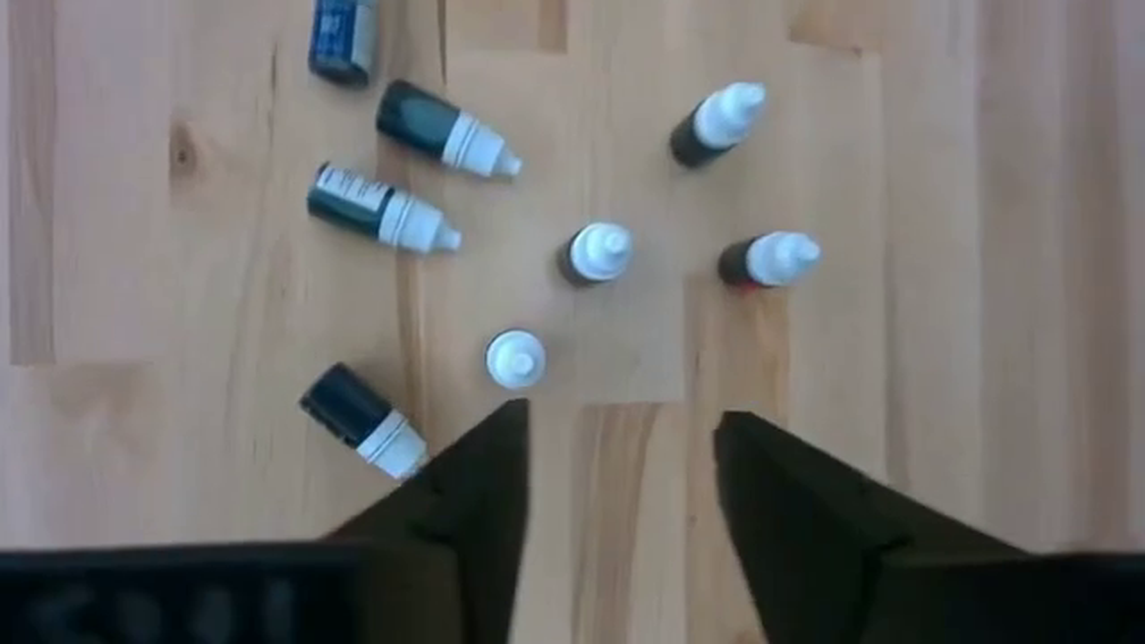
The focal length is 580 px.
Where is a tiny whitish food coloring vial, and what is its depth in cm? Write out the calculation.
Location: (364, 421)
Opposite edges: (349, 446), (387, 401)
Span in pixels = √((387 - 349)² + (446 - 401)²) = 59 px
Physical span ≈ 1.8 cm
Distance = focal length · physical span / span in pixels = 580 · 1.8 / 59 = 17.7 cm
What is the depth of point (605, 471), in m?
0.21
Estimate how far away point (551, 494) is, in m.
0.21
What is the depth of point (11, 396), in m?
0.18
